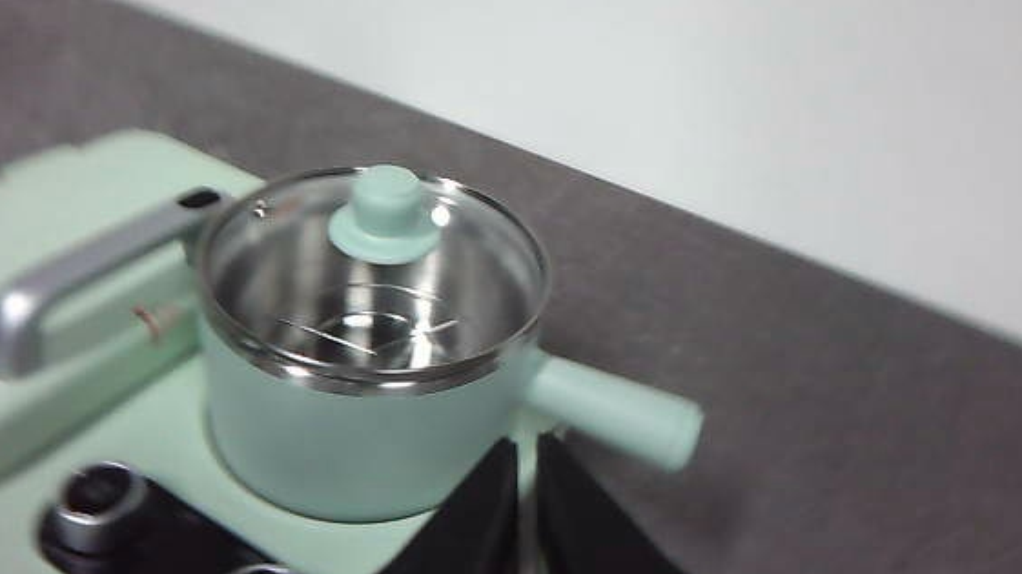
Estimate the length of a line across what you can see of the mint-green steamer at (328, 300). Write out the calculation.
Real size ≈ 16.8 cm
Edges: (308, 173), (365, 520)
Size in pixels = sqrt((365 - 308)^2 + (520 - 173)^2) = 352 px
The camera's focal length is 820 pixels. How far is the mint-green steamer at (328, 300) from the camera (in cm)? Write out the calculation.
Distance = focal length * real size / size in pixels = 820 * 16.8 / 352 = 39.1 cm
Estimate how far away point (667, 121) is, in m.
0.738
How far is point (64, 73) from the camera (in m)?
0.776
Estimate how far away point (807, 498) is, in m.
0.499
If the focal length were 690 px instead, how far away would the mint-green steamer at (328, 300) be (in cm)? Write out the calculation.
Distance = focal length * real size / size in pixels = 690 * 16.8 / 352 = 32.9 cm
